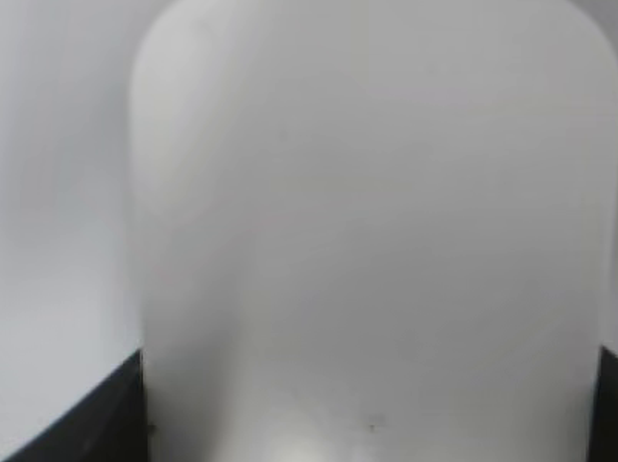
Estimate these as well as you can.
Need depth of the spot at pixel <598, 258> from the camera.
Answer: 9.2 cm
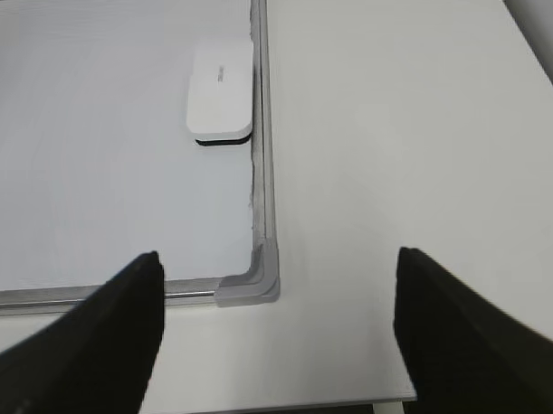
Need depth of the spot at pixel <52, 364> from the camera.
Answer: 7.2 cm
